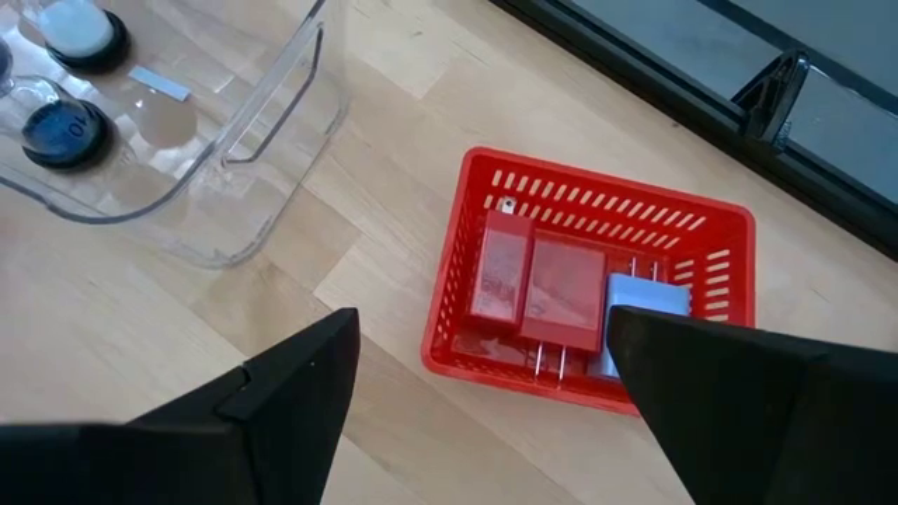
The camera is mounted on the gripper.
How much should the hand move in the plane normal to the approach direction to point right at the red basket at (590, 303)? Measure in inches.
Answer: right 2.6 in; down 2.2 in
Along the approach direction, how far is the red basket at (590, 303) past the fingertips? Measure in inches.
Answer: about 4.8 in
